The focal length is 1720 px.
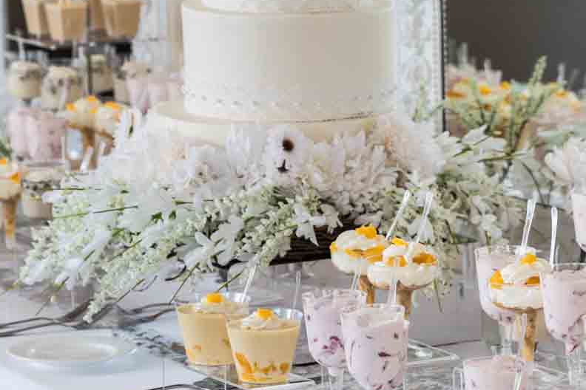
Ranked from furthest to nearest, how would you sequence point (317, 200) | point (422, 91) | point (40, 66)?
1. point (40, 66)
2. point (422, 91)
3. point (317, 200)

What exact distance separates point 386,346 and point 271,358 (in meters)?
0.29

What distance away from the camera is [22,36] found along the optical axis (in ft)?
17.7

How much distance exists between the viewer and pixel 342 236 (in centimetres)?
282

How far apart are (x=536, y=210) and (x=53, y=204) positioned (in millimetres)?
985

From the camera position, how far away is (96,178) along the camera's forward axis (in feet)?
10.6

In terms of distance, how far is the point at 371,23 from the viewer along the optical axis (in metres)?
3.26

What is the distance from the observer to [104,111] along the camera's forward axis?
4.26m

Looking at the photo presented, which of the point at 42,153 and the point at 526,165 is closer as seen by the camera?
the point at 526,165

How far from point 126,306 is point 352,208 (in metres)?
0.54

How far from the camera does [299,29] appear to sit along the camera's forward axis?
3.20 m

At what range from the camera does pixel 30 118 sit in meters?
4.23

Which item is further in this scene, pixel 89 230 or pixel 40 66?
pixel 40 66

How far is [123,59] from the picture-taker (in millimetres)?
5174

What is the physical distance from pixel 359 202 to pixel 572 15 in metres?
0.67

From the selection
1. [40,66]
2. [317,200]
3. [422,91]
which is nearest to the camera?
[317,200]

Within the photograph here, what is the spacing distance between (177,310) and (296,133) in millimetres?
402

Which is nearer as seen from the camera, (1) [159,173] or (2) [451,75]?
(1) [159,173]

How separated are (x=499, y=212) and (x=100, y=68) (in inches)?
76.0

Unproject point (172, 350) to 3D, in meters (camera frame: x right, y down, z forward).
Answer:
(-0.22, 0.28, 3.14)

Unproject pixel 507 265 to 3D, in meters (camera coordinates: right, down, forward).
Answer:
(0.33, 0.11, 2.62)

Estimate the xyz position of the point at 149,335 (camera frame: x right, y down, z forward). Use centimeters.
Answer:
(-27, 26, 323)

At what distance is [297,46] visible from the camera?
321cm
